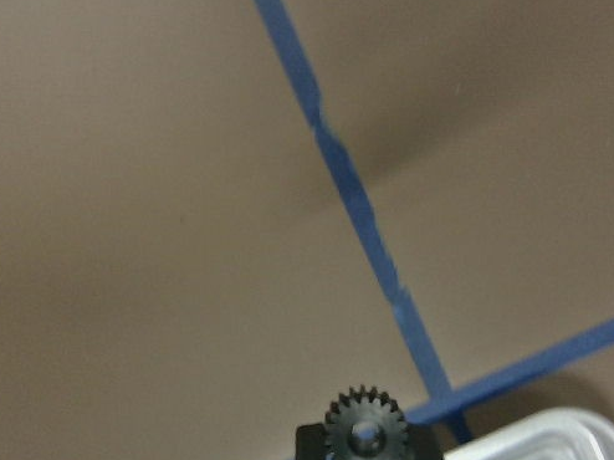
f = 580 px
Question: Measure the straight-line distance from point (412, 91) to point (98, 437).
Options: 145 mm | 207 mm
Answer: 207 mm

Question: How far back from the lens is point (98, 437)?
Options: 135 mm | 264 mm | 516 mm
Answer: 264 mm

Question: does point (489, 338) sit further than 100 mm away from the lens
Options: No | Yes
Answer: Yes

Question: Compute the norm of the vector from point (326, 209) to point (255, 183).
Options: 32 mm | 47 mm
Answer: 32 mm

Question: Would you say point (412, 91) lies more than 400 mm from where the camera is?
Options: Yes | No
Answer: No

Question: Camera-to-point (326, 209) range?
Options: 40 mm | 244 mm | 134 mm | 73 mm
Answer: 244 mm

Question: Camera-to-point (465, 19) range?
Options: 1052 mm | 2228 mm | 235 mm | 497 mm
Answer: 235 mm

